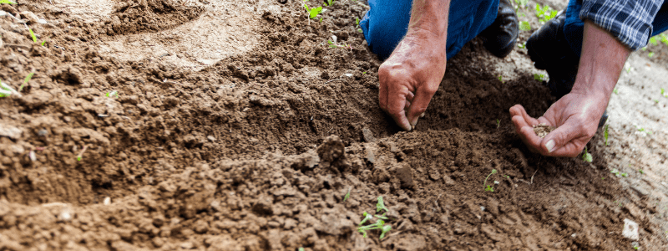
> Depth estimate for the black shoe located at (556, 58), please. Report lengths in inches. Leave out the unit.
34.5
